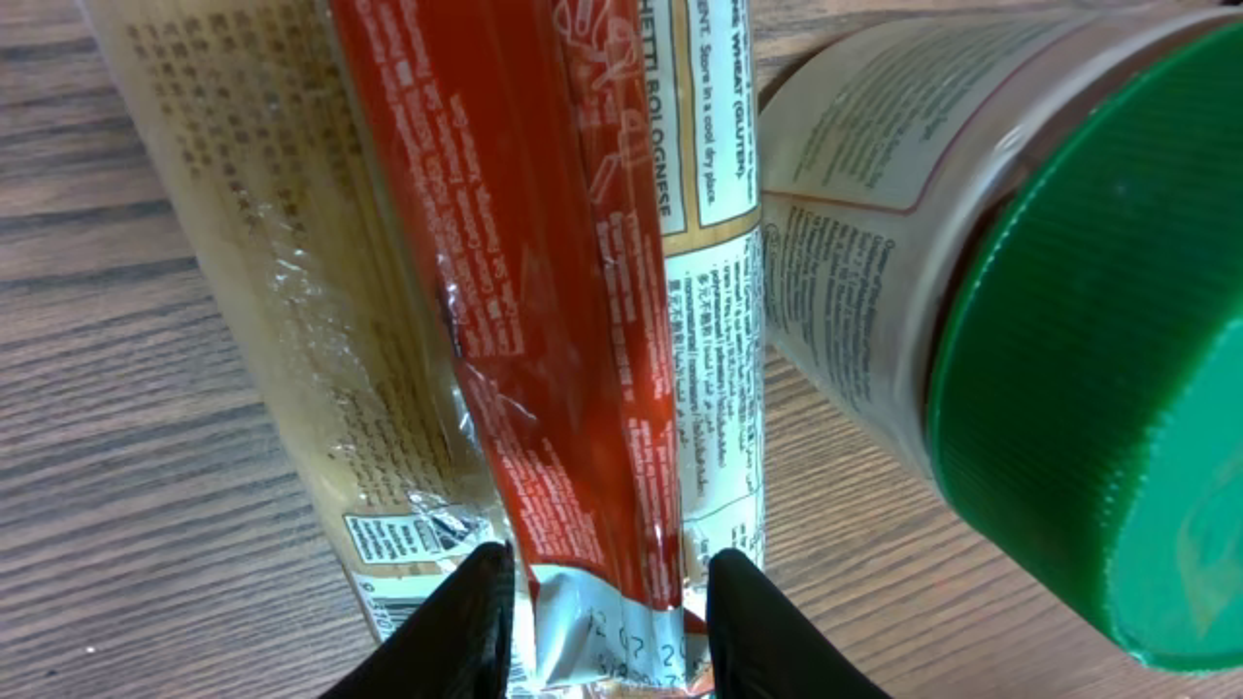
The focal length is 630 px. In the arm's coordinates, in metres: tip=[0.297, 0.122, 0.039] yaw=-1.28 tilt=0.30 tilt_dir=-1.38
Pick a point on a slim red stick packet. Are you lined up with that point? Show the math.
Slim red stick packet: at (498, 84)
Spot straight below the gripper: (614, 578)
Error right in the image ≈ -0.013 m
Error up in the image ≈ 0.069 m
Image right, in the arm's axes = (cos(yaw), sin(yaw)) = (cos(-1.28), sin(-1.28)) = (0.287, -0.958)
Image up, in the arm's axes = (-sin(yaw), cos(yaw)) = (0.958, 0.287)
Move = error right × image right + error up × image up = -0.013 × (0.287, -0.958) + 0.069 × (0.958, 0.287) = (0.062, 0.032) m
Target = tip + move = (0.297, 0.122) + (0.062, 0.032) = (0.359, 0.154) m
Distance to move = √(0.062² + 0.032²) = 0.070 m
Lined up (within 0.02 m)? 0.070 ≥ 0.02, so no
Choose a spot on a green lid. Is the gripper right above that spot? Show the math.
Green lid: at (1084, 395)
Spot straight below the gripper: (614, 578)
Error right in the image ≈ 0.031 m
Error up in the image ≈ 0.046 m
Image right, in the arm's axes = (cos(yaw), sin(yaw)) = (cos(-1.28), sin(-1.28)) = (0.287, -0.958)
Image up, in the arm's axes = (-sin(yaw), cos(yaw)) = (0.958, 0.287)
Move = error right × image right + error up × image up = 0.031 × (0.287, -0.958) + 0.046 × (0.958, 0.287) = (0.053, -0.016) m
Target = tip + move = (0.297, 0.122) + (0.053, -0.016) = (0.350, 0.106) m
Distance to move = √(0.053² + (-0.016)²) = 0.055 m
Lined up (within 0.02 m)? 0.055 ≥ 0.02, so no
